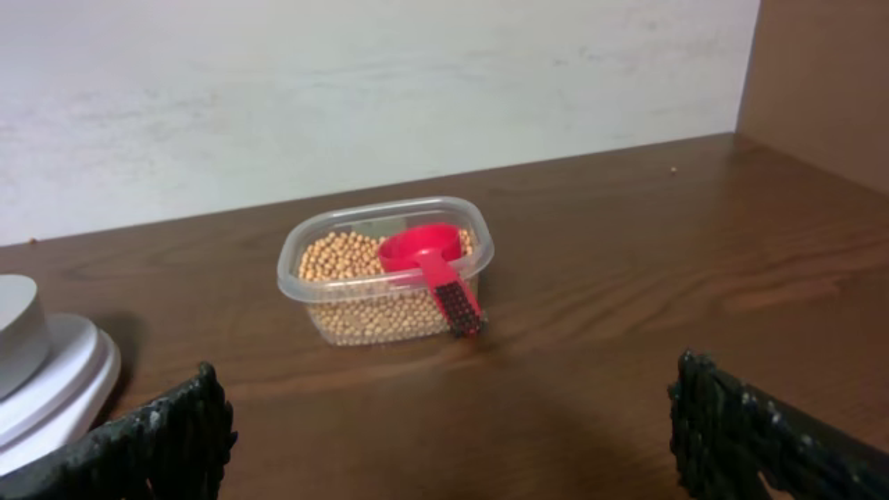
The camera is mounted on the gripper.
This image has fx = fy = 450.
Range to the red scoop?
around 33.1 centimetres
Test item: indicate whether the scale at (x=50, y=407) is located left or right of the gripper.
left
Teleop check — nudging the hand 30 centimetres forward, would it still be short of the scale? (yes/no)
no
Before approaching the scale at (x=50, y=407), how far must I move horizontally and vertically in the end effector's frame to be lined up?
left: 25.0 centimetres, then down: 14.1 centimetres
